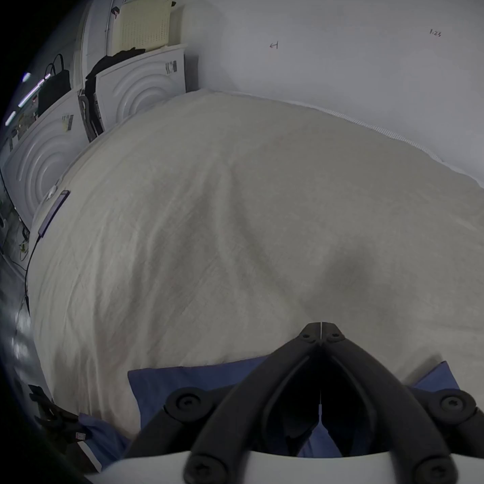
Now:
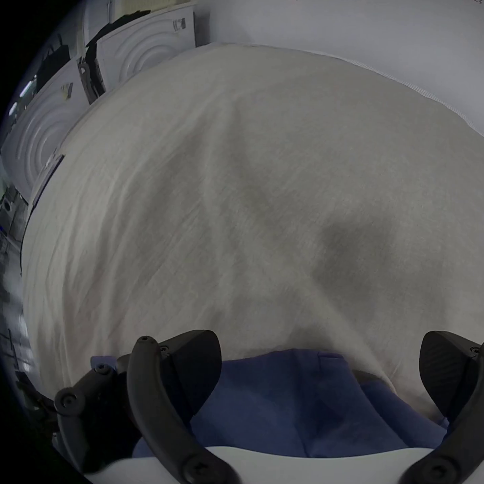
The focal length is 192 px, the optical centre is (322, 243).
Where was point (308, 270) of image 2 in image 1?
[296, 298]
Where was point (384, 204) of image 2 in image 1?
[347, 249]
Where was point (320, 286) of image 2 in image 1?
[304, 308]
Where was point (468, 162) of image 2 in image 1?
[426, 198]
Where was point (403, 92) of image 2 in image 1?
[370, 139]
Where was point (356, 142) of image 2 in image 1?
[327, 201]
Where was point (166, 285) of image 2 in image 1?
[198, 313]
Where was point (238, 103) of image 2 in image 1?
[234, 169]
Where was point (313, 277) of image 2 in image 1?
[299, 302]
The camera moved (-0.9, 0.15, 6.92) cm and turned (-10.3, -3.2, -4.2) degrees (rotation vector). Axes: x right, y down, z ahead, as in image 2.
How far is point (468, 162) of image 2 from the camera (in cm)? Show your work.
In image 1: (426, 198)
Lens distortion: too large to triangulate
Depth: about 23.8 cm
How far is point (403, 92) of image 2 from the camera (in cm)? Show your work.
In image 1: (370, 139)
Lens distortion: too large to triangulate
Depth: about 33.8 cm
